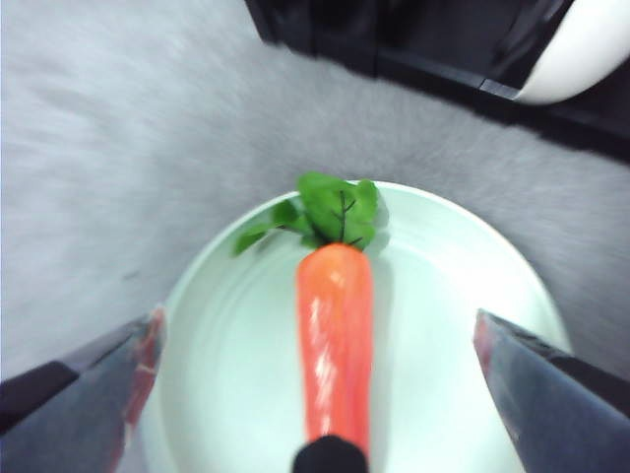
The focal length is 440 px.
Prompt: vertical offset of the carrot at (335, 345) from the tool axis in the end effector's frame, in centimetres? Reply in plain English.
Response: Move 4.8cm down.

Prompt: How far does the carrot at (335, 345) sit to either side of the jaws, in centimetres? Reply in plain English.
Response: Around 0.6cm to the right.

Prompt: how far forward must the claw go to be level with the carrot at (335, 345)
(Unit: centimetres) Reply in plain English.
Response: 5.6cm in the pointing direction.

